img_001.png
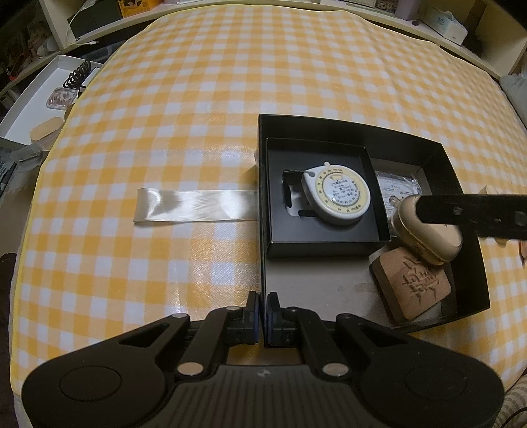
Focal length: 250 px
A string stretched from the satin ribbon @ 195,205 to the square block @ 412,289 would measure 8.4 inches.
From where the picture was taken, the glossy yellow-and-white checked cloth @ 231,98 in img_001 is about 10.5 inches away.
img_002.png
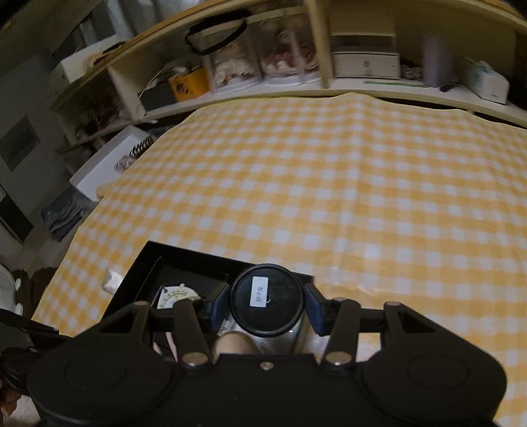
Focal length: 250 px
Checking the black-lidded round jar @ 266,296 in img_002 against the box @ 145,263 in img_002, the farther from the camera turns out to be the box.
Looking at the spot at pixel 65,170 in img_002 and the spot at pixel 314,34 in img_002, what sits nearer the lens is the spot at pixel 314,34 in img_002.
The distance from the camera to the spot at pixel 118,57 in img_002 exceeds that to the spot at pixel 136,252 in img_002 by 7.8 inches.
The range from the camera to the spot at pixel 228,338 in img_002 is 7.5 inches.
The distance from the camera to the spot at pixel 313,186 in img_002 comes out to 13.7 inches.
